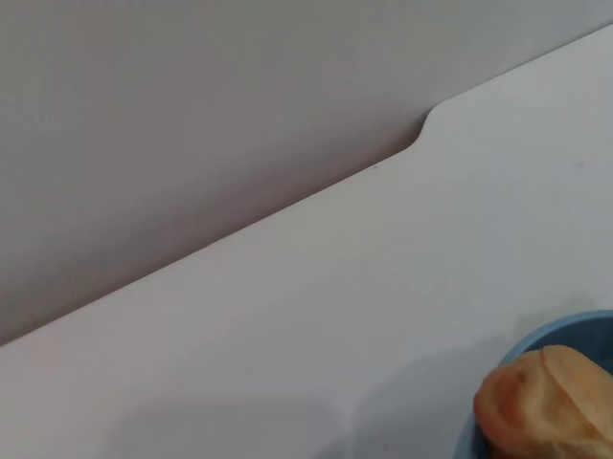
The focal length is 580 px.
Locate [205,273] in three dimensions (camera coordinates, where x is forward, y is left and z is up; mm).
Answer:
(323, 52, -23)

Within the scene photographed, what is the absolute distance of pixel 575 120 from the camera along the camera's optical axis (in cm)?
42.7

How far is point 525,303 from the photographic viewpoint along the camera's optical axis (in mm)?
319

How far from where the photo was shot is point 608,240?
1.155 feet

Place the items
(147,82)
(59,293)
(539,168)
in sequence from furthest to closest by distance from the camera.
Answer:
(539,168), (59,293), (147,82)

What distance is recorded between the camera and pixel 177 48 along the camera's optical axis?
262 mm

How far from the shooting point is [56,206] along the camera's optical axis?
0.28 m

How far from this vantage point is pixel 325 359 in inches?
11.47

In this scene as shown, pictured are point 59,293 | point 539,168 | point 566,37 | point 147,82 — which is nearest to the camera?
point 147,82

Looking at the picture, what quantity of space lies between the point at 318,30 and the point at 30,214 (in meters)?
0.17

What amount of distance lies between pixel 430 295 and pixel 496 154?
0.13 metres

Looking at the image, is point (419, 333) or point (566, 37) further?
point (566, 37)

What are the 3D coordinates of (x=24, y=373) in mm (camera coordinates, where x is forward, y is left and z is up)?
(279, 131, -67)

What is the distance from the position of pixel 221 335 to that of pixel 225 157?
0.10 meters

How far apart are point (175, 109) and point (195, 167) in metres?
0.04

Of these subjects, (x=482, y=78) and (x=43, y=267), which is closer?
(x=43, y=267)

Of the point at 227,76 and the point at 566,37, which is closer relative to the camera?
the point at 227,76

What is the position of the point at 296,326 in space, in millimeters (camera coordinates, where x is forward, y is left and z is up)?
(303, 2, -49)

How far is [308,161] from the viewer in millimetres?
377

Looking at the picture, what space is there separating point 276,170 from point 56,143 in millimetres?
140

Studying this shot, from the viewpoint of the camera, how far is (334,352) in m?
0.29

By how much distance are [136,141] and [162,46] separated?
0.05 meters

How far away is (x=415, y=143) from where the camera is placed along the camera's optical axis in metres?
0.40
